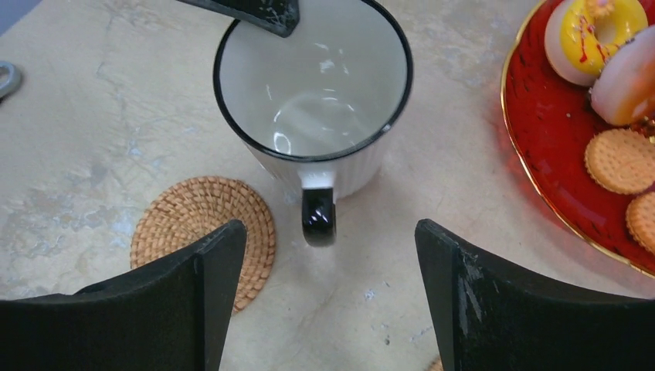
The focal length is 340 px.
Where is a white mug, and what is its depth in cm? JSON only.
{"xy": [312, 88], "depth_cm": 19.8}
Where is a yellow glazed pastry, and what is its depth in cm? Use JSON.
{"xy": [592, 26], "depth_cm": 23.3}
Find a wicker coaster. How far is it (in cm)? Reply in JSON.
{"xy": [205, 201], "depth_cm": 25.2}
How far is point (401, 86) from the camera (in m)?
0.15
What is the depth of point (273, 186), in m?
0.26
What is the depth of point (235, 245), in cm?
12.7
